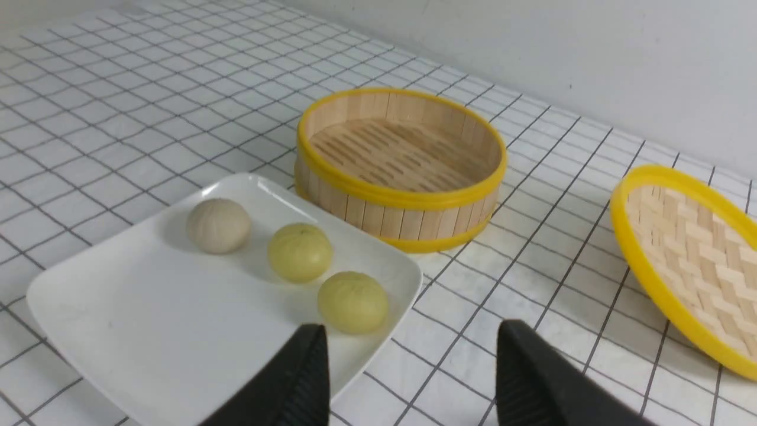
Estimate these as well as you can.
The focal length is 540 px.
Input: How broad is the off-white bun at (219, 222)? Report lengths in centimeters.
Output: Roughly 5.1 centimeters.
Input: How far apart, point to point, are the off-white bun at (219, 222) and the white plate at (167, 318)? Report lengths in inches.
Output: That's roughly 3.6 inches.
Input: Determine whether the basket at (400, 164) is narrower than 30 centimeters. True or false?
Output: true
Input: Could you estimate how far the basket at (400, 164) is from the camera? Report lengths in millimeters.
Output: It's 578 millimeters away.
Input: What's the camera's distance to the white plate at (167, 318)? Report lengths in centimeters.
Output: I'd say 42.1 centimeters.
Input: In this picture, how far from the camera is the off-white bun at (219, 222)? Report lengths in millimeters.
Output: Maybe 464 millimeters.
